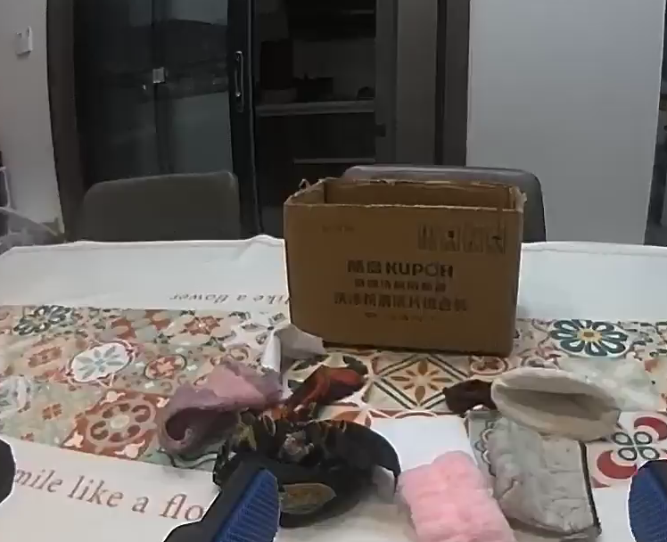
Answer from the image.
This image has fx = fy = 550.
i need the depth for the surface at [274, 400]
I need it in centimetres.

48.9 centimetres

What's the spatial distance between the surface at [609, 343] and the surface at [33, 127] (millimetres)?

2214 millimetres

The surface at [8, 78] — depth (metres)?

1.923 metres

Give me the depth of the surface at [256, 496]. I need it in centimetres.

10.6 centimetres

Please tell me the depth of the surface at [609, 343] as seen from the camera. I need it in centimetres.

54.4 centimetres

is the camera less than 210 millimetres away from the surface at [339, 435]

nope

